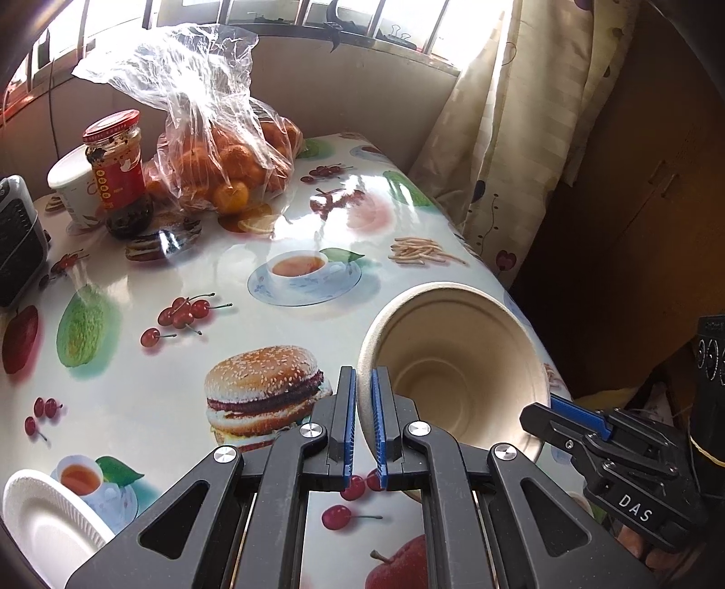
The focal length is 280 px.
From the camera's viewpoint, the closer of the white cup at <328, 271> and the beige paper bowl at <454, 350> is the beige paper bowl.
